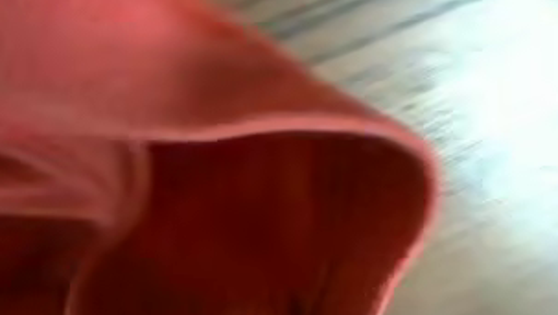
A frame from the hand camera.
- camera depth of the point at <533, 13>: 156 mm
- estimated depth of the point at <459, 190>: 180 mm
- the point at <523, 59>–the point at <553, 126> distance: 27 mm
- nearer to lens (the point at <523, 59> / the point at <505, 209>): the point at <523, 59>
